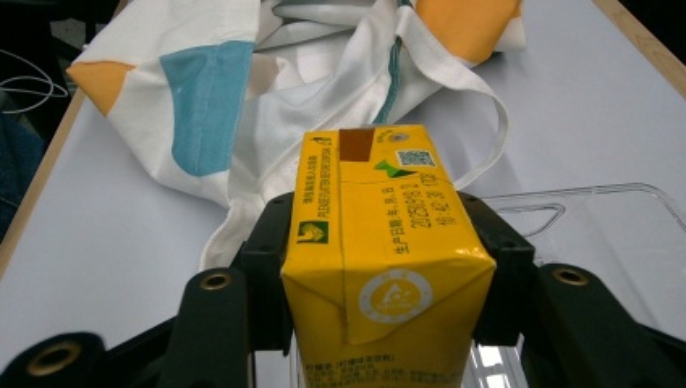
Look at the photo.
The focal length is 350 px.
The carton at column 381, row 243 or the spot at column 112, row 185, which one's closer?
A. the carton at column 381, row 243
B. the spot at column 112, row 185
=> A
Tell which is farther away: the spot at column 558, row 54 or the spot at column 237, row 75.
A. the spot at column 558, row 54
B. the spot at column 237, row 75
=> A
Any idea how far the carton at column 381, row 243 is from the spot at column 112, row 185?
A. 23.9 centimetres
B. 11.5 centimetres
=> A
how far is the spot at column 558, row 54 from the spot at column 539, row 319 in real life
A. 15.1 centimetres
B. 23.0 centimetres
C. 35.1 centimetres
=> C
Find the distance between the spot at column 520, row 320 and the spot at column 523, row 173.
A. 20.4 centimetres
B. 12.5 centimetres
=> A
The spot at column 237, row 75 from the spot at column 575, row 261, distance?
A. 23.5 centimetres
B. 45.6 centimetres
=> A
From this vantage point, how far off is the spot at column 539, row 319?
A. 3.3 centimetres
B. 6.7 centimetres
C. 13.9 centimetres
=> B
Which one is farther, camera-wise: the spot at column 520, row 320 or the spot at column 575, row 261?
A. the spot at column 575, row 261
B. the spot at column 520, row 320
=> A
